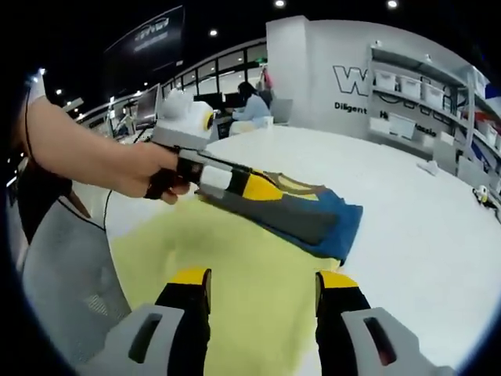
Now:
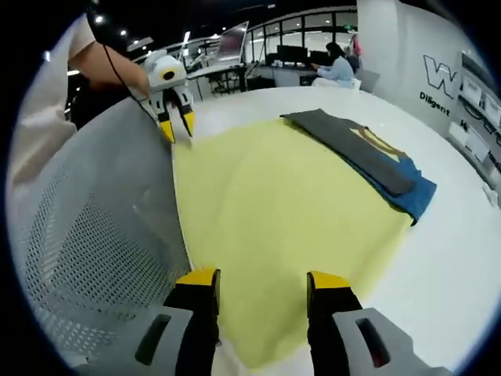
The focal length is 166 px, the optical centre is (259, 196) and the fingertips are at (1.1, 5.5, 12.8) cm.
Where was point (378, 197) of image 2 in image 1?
[300, 252]
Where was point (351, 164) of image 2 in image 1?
[265, 227]
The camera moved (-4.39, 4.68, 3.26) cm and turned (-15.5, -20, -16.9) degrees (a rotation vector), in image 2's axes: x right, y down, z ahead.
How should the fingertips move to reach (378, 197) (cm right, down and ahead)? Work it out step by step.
Same point in image 1: (300, 252)
Lens distortion: too large to triangulate
Estimated depth ~ 18.7 cm
Right of the camera ~ 16.4 cm
Down from the camera ~ 0.2 cm
From the fingertips = (right, down, depth) - fingertips = (16.4, 0.2, 18.7) - (1.1, 5.5, 12.8) = (15.3, -5.3, 5.9) cm
Between the fingers? no
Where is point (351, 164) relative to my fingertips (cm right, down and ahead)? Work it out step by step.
Same point in image 1: (265, 227)
Lens distortion: too large to triangulate
Estimated depth ~ 23.7 cm
Right of the camera ~ 14.8 cm
Down from the camera ~ -5.2 cm
From the fingertips = (right, down, depth) - fingertips = (14.8, -5.2, 23.7) - (1.1, 5.5, 12.8) = (13.7, -10.7, 10.9) cm
Between the fingers? no
